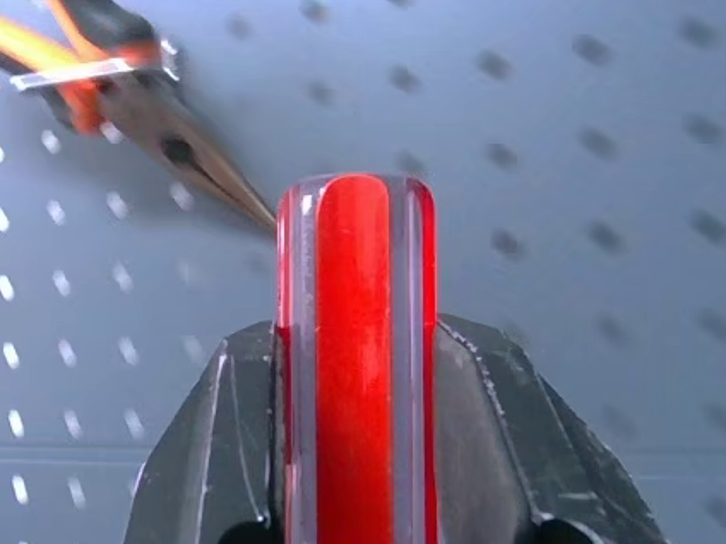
Question: how far apart the surface at (336, 147) and the surface at (540, 346)
A rough figure will do.
Answer: ~7 cm

Question: depth of the surface at (278, 81)
A rough figure will do.
Answer: ~18 cm

Question: camera to the surface at (651, 105) distance pls
A rough figure will do.
Answer: ~17 cm

Question: For this image, is the camera closer to the surface at (458, 478) or not, when compared with the surface at (336, 147)?
Answer: Yes

Question: is the surface at (540, 346) further away than 40 cm from cam
Answer: No

Question: Would the surface at (403, 144) be more than 30 cm from the camera in this shot?
Answer: No

Question: I need the actual distance from the surface at (403, 144) to the surface at (651, 105), not the on-screen one. A rough figure will do.
Answer: ~6 cm

Question: distance from camera to the surface at (586, 72)? A rough figure will do.
Answer: ~17 cm

